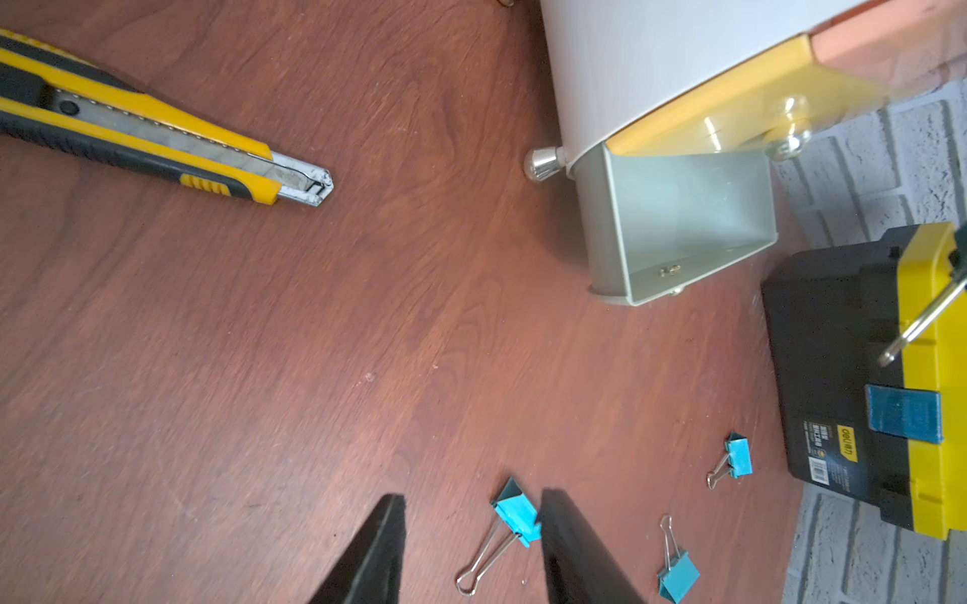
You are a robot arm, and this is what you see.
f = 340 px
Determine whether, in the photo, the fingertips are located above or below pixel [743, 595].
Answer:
above
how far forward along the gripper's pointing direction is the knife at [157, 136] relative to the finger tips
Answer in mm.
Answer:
103 mm
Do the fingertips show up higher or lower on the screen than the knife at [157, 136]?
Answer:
lower
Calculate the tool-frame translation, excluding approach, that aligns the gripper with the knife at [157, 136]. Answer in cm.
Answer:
14.1 cm left, 8.4 cm up
